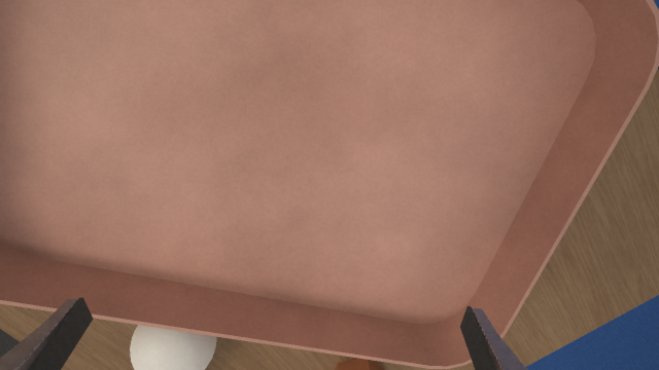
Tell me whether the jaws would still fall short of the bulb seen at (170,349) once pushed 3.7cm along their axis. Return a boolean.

true

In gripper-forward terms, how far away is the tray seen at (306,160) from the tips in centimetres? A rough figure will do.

12cm

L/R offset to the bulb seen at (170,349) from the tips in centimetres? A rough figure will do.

7cm to the left

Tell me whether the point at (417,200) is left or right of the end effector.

right

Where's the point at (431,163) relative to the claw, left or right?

right

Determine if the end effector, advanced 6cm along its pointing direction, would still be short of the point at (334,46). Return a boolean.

true

